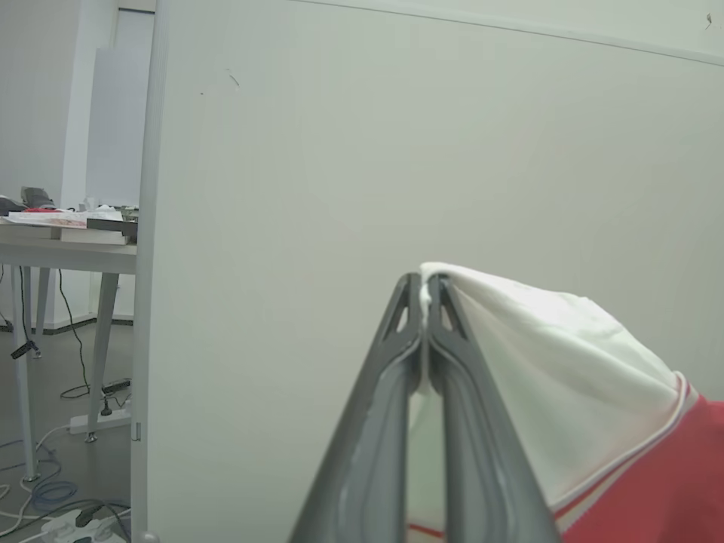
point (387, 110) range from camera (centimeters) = 61.9
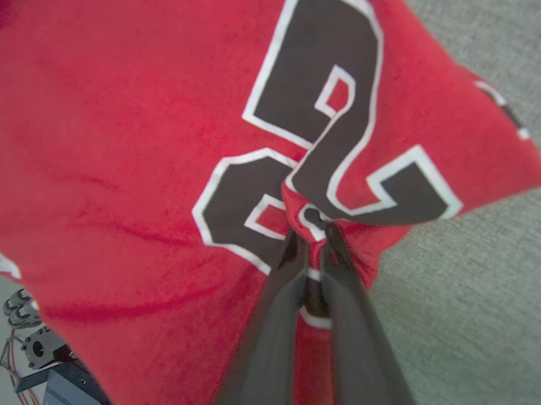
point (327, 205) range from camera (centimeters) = 7.8
